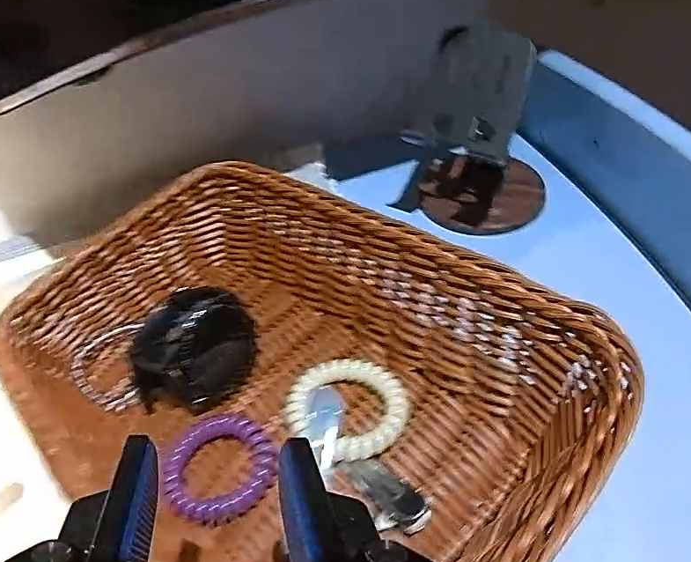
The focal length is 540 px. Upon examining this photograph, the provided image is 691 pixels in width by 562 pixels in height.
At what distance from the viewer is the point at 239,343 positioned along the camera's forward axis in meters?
0.26

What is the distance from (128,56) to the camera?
274 mm

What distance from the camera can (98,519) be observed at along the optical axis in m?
0.08

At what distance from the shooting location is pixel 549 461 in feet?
0.65

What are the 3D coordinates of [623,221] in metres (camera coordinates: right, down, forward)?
(0.194, -0.042, 0.337)

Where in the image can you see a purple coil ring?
[221,469]

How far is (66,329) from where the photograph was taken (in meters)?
0.29

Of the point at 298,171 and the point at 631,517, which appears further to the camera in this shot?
the point at 298,171

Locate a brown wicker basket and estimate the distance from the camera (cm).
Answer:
[441, 292], 25.0 cm

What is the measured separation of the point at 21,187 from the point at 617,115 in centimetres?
46.3

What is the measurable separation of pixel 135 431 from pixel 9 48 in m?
0.23

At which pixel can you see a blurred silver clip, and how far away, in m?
(384, 491), 0.204 m

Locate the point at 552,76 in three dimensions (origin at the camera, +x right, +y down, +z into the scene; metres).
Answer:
(0.159, -0.149, 0.361)

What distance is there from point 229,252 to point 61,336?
12.4 centimetres

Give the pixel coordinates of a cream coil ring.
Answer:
(349, 407)

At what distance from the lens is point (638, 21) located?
17.49 inches

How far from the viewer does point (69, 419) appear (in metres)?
0.22

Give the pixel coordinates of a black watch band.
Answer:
(190, 350)

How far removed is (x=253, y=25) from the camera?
0.38m

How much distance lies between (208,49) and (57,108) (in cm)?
12.9

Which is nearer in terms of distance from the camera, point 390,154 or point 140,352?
point 140,352

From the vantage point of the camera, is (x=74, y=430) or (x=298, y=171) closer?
(x=74, y=430)
